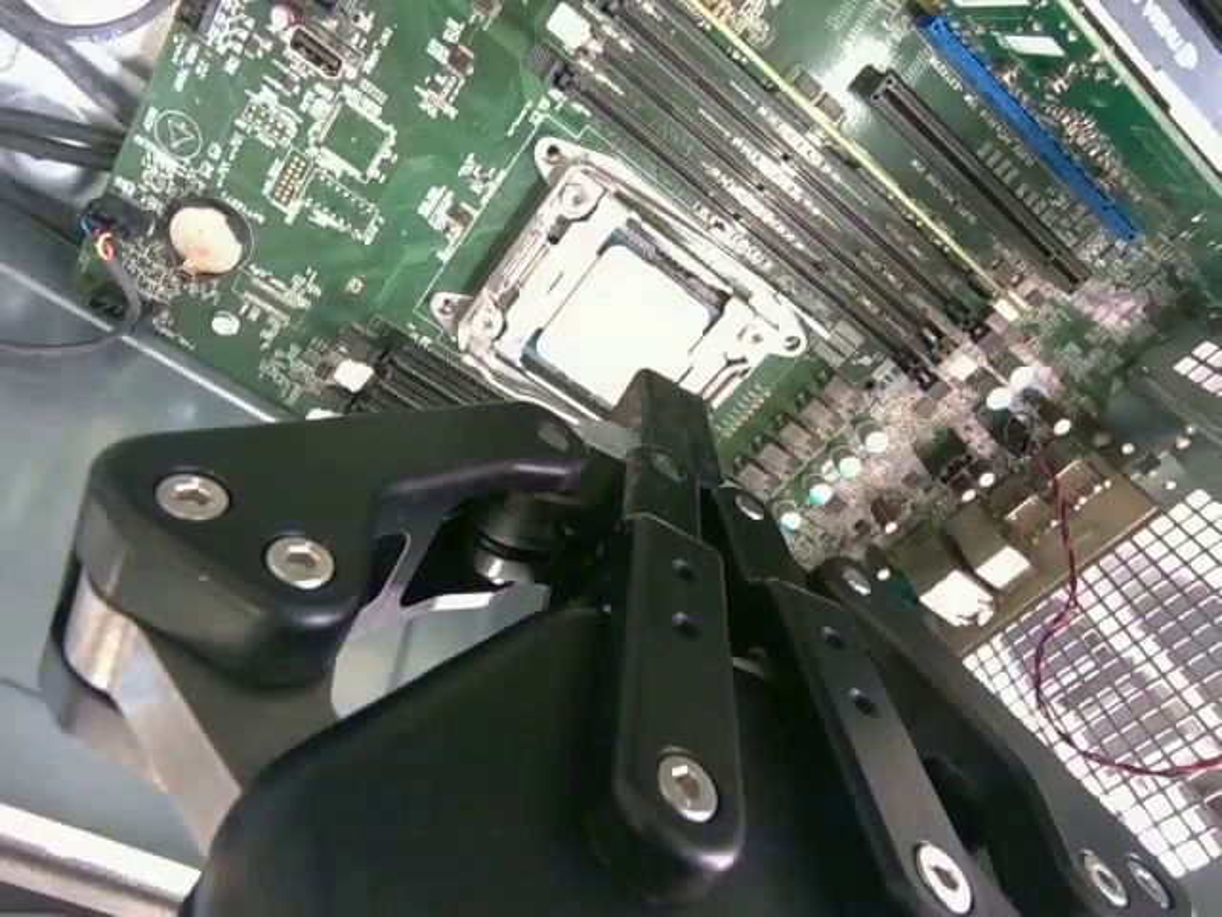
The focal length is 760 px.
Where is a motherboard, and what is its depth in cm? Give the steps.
Pixel: (892, 228)
Endpoints: (167, 46), (1136, 350)
Span in pixels = sqrt((1136 - 167)^2 + (350 - 46)^2) = 1016 px
Real span: about 30.8 cm
Depth = focal length * real span / span in pixels = 760 * 30.8 / 1016 = 23.0 cm
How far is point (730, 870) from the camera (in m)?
0.07
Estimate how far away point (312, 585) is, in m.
0.07
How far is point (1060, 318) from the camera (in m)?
0.24
